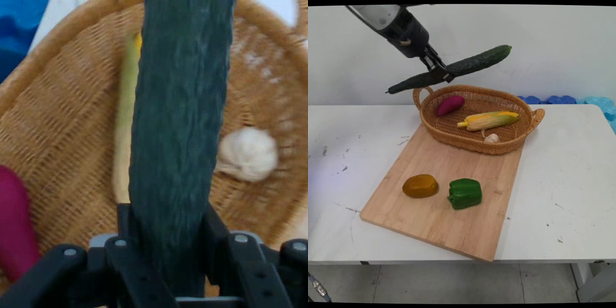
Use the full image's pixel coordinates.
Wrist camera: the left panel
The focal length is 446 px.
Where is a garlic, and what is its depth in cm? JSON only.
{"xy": [247, 154], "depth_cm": 38.8}
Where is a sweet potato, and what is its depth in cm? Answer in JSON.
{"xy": [7, 223], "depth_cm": 39.0}
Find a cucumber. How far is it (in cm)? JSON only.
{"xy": [180, 140], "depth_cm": 15.3}
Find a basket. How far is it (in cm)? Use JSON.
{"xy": [55, 126], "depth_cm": 45.2}
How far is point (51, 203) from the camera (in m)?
0.433
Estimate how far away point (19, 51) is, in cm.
68.3
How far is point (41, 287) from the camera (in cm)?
12.3
